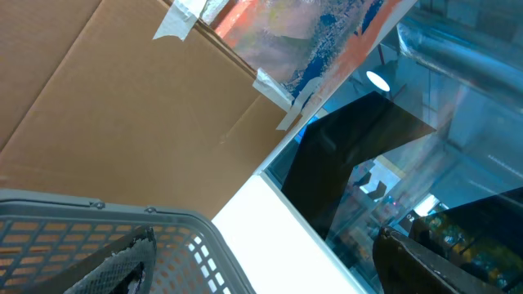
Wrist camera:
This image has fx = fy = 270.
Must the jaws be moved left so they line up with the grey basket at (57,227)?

Yes

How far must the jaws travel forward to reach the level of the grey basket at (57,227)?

Around 0.226 meters forward.

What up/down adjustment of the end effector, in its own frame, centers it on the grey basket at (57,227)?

It's 0.206 meters down.

